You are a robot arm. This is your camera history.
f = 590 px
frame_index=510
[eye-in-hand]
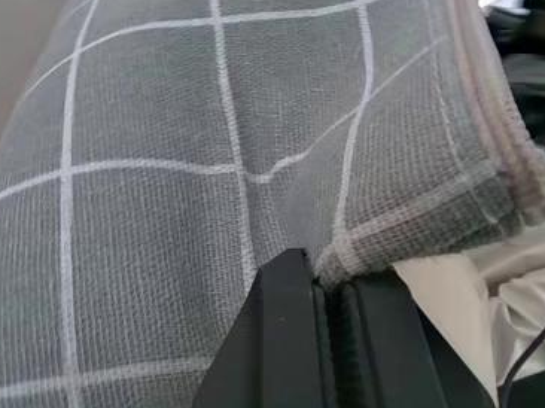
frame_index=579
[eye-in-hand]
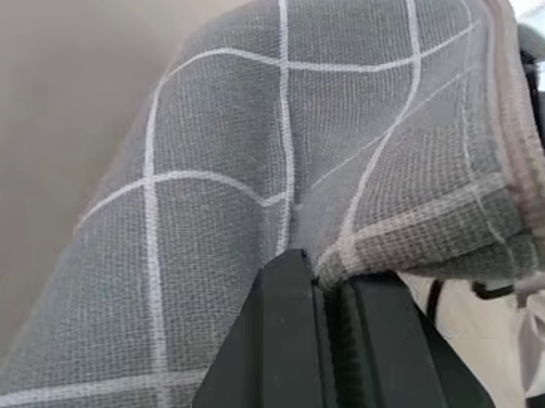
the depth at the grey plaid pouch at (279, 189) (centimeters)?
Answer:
12.5 centimetres
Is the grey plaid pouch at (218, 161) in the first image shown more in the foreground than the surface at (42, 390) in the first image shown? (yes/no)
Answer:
no
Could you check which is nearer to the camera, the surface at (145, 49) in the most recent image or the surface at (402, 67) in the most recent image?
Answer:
the surface at (402, 67) in the most recent image
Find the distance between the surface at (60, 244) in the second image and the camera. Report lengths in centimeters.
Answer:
12.8 centimetres
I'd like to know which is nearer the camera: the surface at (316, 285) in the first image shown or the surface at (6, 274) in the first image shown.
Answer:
the surface at (316, 285) in the first image shown
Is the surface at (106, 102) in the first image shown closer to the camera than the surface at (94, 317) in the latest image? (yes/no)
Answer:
no
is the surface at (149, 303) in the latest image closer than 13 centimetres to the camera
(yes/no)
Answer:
yes
